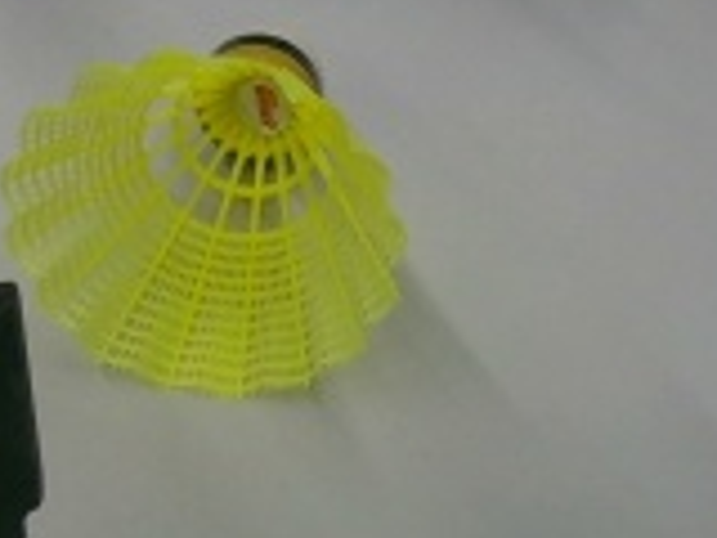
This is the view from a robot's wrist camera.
Query: Report the depth value at the shuttlecock at x=212, y=226.
A. 1.216 meters
B. 0.663 meters
C. 0.197 meters
D. 0.361 meters
Result: C
Query: So how far away from us is the spot at x=477, y=396 in this picture?
A. 0.090 meters
B. 0.183 meters
C. 0.044 meters
D. 0.021 meters
Result: B
Query: how far away is the spot at x=203, y=334 from the camera in this shot
A. 0.716 meters
B. 0.185 meters
C. 0.094 meters
D. 0.364 meters
Result: B
